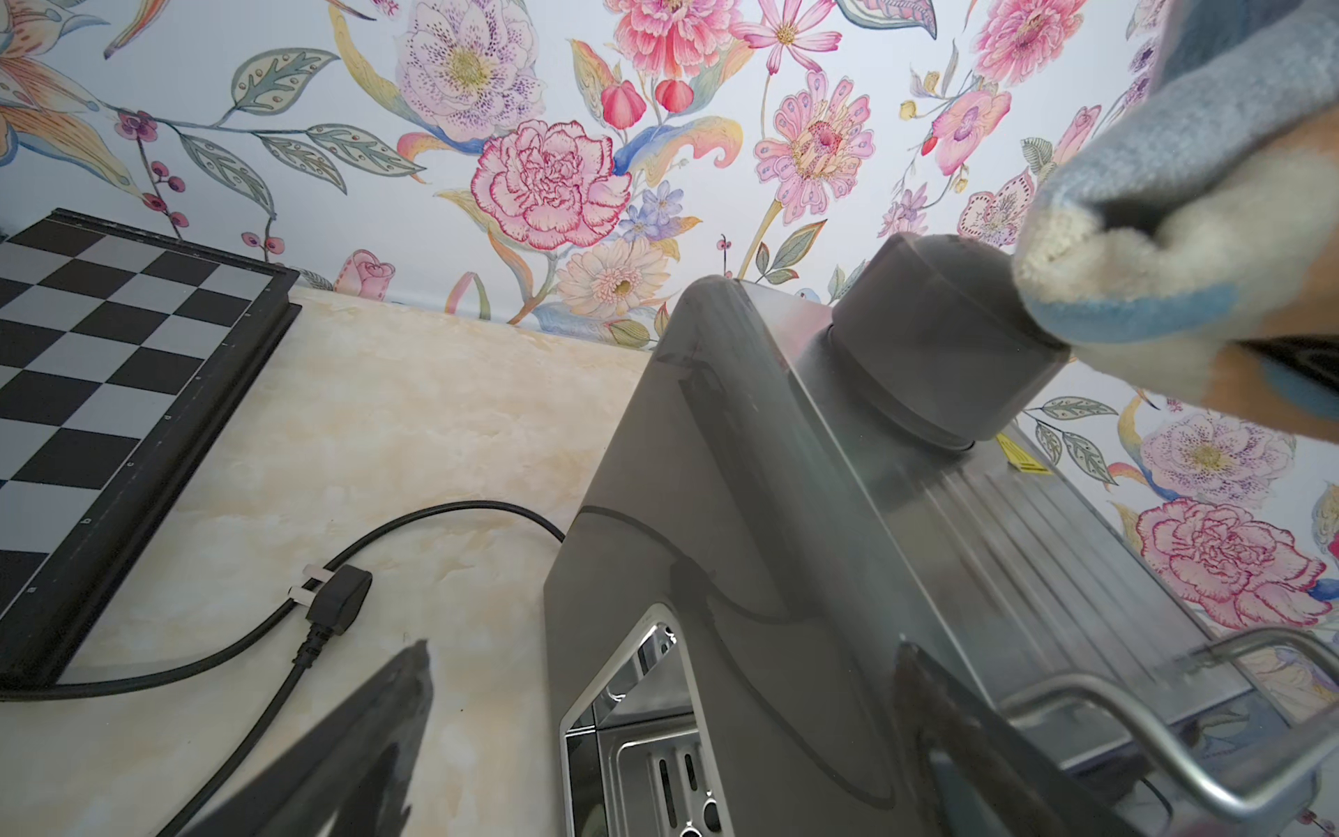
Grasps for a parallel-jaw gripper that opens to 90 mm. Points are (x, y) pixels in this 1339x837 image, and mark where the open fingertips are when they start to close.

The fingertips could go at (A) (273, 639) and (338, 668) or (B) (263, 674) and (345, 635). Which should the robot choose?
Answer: A

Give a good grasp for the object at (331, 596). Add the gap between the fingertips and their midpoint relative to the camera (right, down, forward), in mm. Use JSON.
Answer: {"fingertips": [[284, 636], [340, 658]], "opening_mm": 33, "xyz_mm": [-201, 129, 269]}

